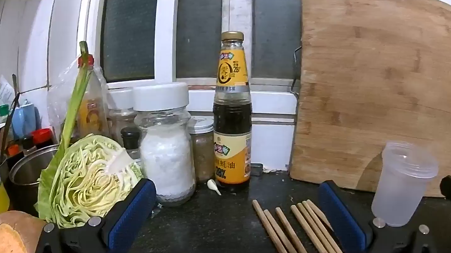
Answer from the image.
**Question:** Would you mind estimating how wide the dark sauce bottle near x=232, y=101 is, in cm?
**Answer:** 5.5 centimeters.

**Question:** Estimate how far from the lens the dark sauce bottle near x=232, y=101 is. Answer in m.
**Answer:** 0.264 meters.

